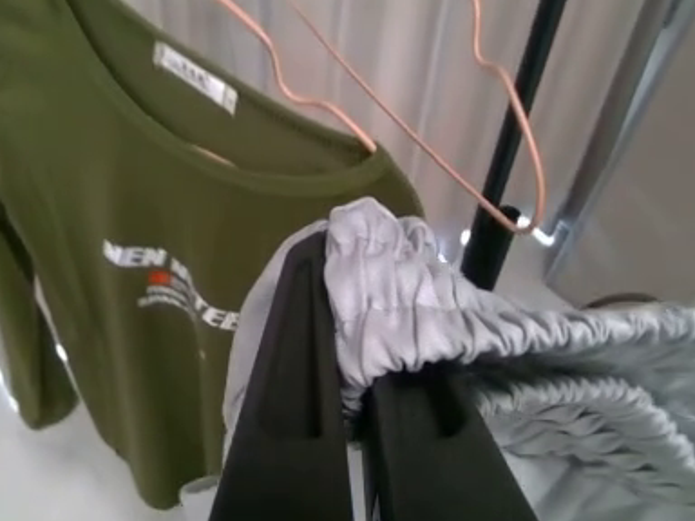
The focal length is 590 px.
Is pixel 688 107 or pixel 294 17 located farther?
pixel 688 107

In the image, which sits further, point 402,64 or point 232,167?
point 402,64

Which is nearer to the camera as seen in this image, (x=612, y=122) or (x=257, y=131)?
(x=257, y=131)

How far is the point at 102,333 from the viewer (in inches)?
21.12

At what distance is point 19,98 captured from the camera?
0.42 metres

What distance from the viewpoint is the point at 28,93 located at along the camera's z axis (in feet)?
1.36

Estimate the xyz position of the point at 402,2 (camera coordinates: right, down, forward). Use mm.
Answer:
(108, -528, 1240)

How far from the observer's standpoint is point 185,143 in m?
0.39

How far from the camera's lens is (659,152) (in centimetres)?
149.6

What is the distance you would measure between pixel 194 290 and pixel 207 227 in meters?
0.07

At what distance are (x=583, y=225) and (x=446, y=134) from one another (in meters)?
0.47

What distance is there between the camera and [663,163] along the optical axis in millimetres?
1490

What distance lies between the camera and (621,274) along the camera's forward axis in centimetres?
160.5

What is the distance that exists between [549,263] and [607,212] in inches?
9.76

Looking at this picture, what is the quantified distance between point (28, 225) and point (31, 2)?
191 millimetres

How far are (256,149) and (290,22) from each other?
854 millimetres

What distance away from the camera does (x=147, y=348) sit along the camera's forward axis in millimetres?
521

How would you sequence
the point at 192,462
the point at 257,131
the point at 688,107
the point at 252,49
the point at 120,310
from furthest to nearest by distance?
the point at 688,107 → the point at 252,49 → the point at 192,462 → the point at 120,310 → the point at 257,131

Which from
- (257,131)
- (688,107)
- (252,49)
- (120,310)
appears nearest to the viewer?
(257,131)

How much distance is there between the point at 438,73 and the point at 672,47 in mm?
535

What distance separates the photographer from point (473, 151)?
161.9 centimetres

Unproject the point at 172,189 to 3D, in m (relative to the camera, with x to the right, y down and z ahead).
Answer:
(-0.126, -0.051, 0.414)

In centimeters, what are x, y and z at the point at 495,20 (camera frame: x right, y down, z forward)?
(32.7, -54.1, 138.8)
